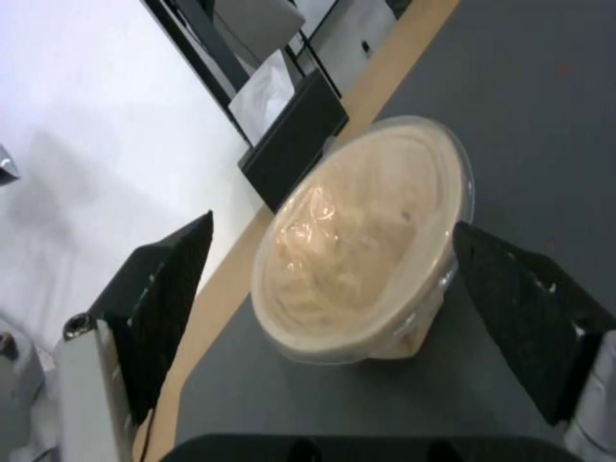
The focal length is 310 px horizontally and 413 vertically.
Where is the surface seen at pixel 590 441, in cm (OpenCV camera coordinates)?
(6.2, 3.4, 6.9)

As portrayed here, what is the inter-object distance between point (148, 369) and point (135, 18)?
67.7 cm

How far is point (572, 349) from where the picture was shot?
0.072m

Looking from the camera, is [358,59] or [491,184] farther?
[358,59]

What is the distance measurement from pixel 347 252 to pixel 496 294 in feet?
0.516

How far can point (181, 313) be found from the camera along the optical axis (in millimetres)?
101

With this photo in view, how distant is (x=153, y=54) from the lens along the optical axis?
24.07 inches

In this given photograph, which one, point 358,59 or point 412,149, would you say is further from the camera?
point 358,59

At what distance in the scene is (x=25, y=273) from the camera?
0.602 metres

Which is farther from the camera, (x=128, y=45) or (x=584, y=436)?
(x=128, y=45)

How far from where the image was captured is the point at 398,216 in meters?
0.221

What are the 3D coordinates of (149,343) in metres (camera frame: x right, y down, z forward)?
(-0.042, 0.022, 0.082)

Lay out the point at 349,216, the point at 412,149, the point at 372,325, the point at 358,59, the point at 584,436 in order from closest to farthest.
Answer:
the point at 584,436, the point at 372,325, the point at 412,149, the point at 349,216, the point at 358,59

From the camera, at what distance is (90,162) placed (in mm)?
607

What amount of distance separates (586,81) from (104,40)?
0.713m

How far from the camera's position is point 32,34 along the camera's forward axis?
1.815 feet

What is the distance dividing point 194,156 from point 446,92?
0.497 m

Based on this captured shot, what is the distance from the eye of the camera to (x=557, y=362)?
76 mm

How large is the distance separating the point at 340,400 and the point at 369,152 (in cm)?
14.3

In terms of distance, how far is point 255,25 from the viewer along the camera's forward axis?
1700 mm

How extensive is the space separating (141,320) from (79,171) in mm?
671

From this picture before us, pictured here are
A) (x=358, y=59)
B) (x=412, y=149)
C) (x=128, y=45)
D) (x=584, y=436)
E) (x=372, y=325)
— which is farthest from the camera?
(x=358, y=59)

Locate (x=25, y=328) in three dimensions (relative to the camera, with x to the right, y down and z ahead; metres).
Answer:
(-0.559, 0.139, 0.615)
